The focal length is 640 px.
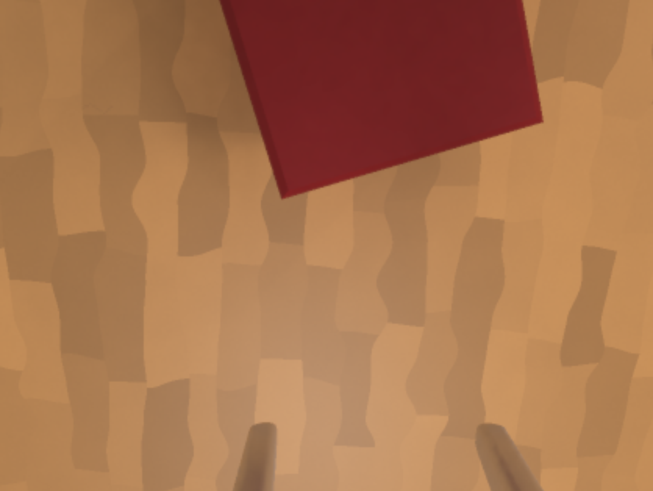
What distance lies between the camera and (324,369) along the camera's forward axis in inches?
5.57

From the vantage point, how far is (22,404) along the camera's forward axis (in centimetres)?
13.7

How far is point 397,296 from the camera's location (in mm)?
137

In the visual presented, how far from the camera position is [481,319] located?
0.462ft

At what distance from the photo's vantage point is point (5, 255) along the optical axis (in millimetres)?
125

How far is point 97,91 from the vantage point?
0.379 feet

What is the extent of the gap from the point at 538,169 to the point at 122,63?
0.274 feet

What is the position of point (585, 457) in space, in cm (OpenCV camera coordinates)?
(6.1, 5.0, 15.7)

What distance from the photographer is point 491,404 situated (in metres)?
0.149

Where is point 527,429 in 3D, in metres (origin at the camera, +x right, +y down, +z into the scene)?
(0.046, 0.042, 0.152)

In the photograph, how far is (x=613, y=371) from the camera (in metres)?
0.149

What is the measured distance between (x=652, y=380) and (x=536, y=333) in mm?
31

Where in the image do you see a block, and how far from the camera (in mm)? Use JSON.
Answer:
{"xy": [377, 11], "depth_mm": 80}
